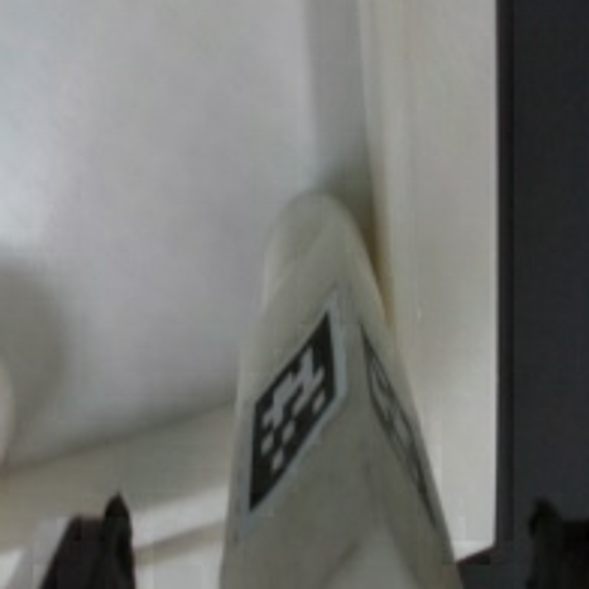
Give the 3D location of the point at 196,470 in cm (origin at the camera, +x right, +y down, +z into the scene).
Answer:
(-2.8, 2.9, 13.9)

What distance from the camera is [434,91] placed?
109 mm

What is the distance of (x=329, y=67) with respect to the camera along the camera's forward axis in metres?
0.132

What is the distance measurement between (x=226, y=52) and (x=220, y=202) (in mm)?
24

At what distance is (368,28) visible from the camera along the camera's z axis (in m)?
0.120

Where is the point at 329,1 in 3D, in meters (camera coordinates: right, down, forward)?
(0.009, -0.044, 0.128)

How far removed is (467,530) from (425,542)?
0.078 meters

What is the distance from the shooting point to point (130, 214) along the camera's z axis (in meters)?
0.139

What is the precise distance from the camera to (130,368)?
15.0 centimetres

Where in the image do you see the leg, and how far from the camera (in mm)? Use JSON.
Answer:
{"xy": [335, 386], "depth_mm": 83}

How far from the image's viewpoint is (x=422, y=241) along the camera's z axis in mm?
118

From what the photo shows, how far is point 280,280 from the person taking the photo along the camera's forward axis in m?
0.124

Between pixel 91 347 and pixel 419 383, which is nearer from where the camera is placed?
pixel 419 383

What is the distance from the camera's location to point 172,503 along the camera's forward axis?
133 millimetres

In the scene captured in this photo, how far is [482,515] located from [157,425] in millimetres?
102

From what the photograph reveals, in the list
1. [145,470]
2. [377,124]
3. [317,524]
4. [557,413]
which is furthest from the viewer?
[557,413]

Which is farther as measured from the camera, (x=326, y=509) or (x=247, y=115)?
(x=247, y=115)

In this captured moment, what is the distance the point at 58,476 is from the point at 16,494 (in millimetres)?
12
